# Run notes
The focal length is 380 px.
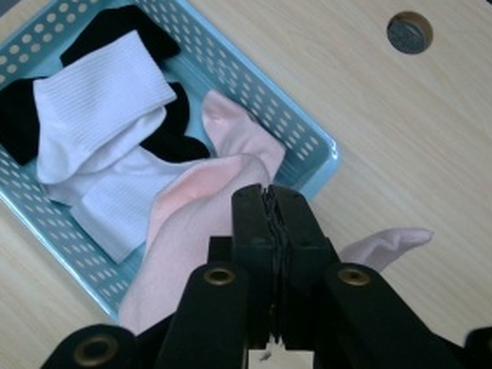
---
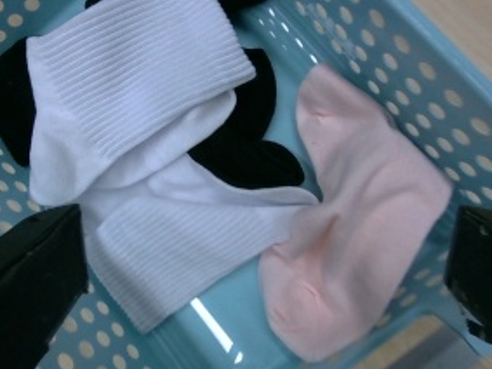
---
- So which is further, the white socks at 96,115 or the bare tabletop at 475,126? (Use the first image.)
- I think the bare tabletop.
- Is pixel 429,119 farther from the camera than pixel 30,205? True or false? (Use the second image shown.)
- False
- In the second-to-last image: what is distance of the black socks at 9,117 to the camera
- Roughly 14.0 in.
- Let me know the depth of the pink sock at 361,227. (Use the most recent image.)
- Depth: 7.2 in.
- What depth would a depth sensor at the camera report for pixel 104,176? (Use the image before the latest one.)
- Approximately 13.9 in.
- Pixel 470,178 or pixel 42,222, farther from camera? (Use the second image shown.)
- I think pixel 470,178.
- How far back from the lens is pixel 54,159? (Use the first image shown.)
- It's roughly 12.6 in from the lens.
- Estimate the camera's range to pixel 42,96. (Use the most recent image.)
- Its depth is about 7.8 in.
